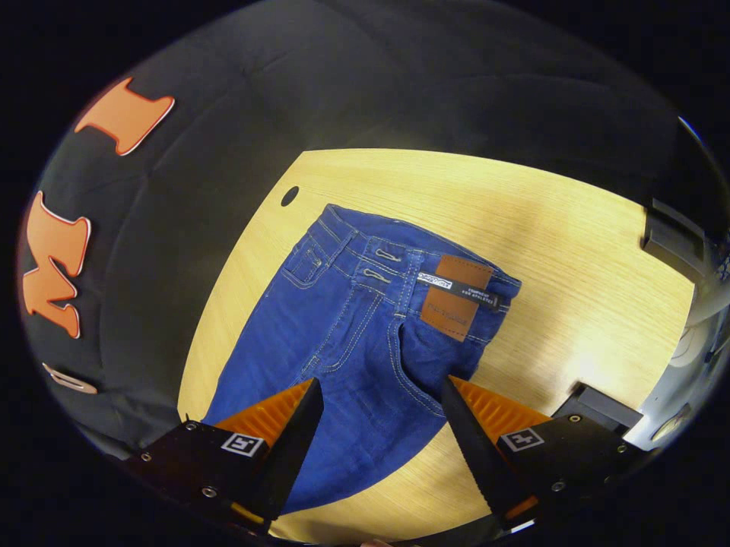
Input: Say which is nearer to the lens: the spot at 489,452 or the spot at 524,243. Answer in a sentence.
Output: The closer one is the spot at 489,452.
Input: Compute the depth of the spot at 433,286 in camera coordinates. Answer in centimetres. Tell me briefly.
Output: About 17.2 cm from the camera.
Input: Please tell me whether the spot at 399,350 or the spot at 481,334 is farther from the camera. Answer in a sentence.
Output: It would be the spot at 399,350.
Input: the spot at 219,387 further from lens than the spot at 474,134
True or false?
Output: false
